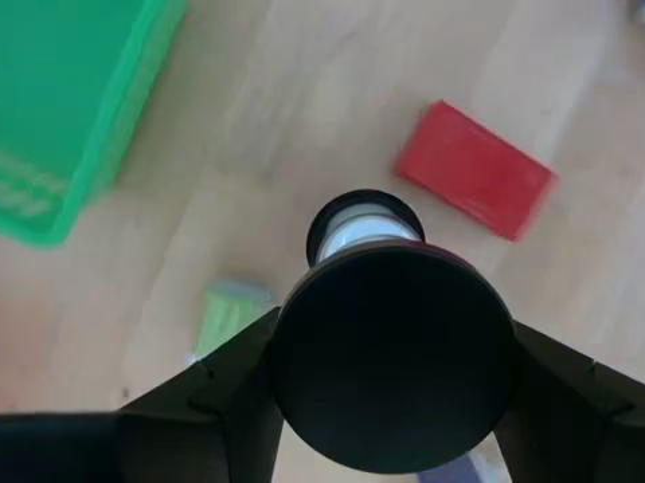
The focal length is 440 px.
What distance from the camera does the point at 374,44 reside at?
0.18 m

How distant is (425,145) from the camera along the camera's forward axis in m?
0.17

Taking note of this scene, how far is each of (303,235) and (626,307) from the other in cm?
16.1

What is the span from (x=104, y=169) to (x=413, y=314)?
0.401ft

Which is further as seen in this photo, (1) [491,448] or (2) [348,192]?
(1) [491,448]

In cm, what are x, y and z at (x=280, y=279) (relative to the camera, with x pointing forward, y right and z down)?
(19.9, -1.9, 1.7)

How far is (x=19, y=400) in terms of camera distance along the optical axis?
20.7cm

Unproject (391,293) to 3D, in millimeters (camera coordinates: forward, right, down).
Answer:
(79, 13, 9)

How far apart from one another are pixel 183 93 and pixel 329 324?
0.14m

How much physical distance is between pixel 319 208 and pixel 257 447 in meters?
0.13

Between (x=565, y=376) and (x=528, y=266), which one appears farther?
(x=528, y=266)

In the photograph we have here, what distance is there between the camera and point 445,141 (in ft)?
0.56

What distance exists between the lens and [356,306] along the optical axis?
8.0 centimetres

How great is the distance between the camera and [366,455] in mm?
86

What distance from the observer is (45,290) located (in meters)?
0.20

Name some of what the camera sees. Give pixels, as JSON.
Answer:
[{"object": "green plastic mesh bin", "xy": [15, 109]}]

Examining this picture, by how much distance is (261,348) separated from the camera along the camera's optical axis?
0.266ft
